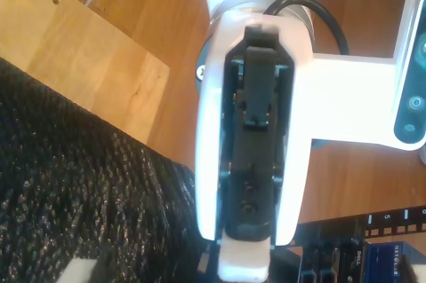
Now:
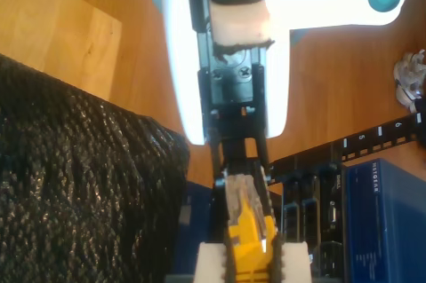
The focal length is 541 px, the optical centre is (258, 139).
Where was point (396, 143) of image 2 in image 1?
[421, 229]
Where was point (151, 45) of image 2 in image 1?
[187, 77]
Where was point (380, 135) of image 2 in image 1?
[406, 218]
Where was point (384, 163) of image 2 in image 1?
[407, 247]
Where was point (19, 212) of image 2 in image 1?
[51, 247]
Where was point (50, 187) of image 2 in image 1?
[84, 226]
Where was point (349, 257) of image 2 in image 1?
out of view
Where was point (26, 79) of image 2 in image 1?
[78, 120]
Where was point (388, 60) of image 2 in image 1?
hidden
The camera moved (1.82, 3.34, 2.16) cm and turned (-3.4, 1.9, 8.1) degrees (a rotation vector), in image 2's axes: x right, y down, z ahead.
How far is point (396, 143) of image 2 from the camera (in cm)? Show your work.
Same point in image 1: (421, 229)
Lens distortion: small
Corrected for the turn = (421, 229) rotated by (3.4, -1.9, -8.1) degrees = (409, 174)
Disparity in y = 174 - 143 = 31 px
Pixels from centre = 174 - 139 = 35 px
Depth = (focal length * move down - pixels from centre * move ahead) / disparity = (541 * 3.34 - 35 * 2.16) / 31 = (1806.94 - 75.6) / 31 = 1731.34 / 31 = 55.8 cm
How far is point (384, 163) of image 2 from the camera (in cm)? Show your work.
Same point in image 1: (407, 247)
Lens distortion: small
Corrected for the turn = (407, 247) rotated by (3.4, -1.9, -8.1) degrees = (398, 193)
Disparity in y = 193 - 163 = 30 px
Pixels from centre = 193 - 139 = 54 px
Depth = (focal length * move down - pixels from centre * move ahead) / disparity = (541 * 3.34 - 54 * 2.16) / 30 = (1806.94 - 116.64) / 30 = 1690.3 / 30 = 56.3 cm
